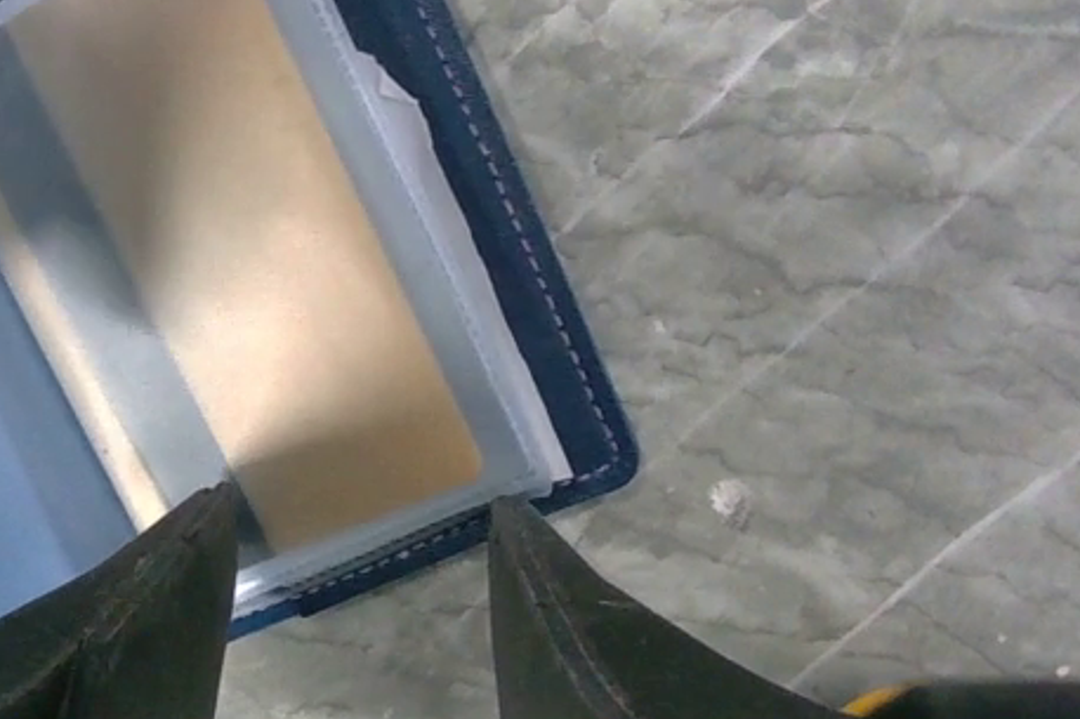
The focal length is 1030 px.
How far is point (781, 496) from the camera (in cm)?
15.2
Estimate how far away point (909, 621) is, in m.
0.153
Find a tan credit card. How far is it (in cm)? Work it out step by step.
Location: (152, 60)
Opposite edges: (38, 334), (351, 185)
Span in pixels = sqrt((351 - 38)**2 + (334 - 185)**2) = 347 px
Real span ~ 5.4 cm
Distance from the camera = focal length * real span / span in pixels = 1030 * 5.4 / 347 = 16.0 cm
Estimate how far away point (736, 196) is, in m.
0.146
